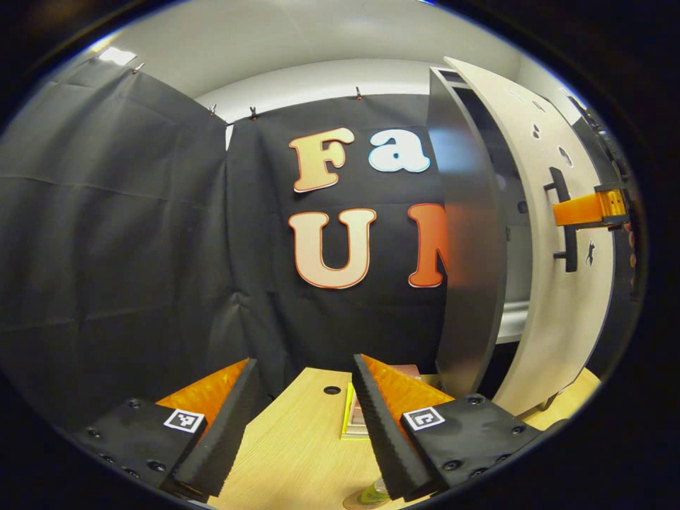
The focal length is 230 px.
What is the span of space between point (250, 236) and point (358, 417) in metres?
0.74

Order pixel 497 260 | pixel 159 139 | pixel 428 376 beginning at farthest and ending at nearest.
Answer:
pixel 428 376 > pixel 159 139 > pixel 497 260

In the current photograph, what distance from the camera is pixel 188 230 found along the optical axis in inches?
24.25

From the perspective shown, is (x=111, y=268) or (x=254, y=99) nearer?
(x=111, y=268)

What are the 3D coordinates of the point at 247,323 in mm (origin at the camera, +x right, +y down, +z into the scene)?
(-338, 293, 760)

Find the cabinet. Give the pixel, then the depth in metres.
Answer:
(467,233), 0.411 metres

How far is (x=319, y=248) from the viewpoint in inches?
30.43

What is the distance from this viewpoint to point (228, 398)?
0.08 metres

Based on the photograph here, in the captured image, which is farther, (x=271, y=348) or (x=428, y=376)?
(x=271, y=348)

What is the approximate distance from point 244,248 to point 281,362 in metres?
0.56

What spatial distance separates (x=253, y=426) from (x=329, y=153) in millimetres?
1025

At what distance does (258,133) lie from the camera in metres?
0.83

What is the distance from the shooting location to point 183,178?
1.955 ft

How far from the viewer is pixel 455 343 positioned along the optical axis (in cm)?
44.7

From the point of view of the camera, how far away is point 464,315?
41.8cm

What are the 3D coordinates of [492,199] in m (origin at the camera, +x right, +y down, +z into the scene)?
(0.234, -0.094, 0.276)

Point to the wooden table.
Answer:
(290, 453)

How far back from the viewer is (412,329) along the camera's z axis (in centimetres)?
70.9

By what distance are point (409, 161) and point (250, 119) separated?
2.503ft

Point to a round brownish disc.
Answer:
(372, 494)
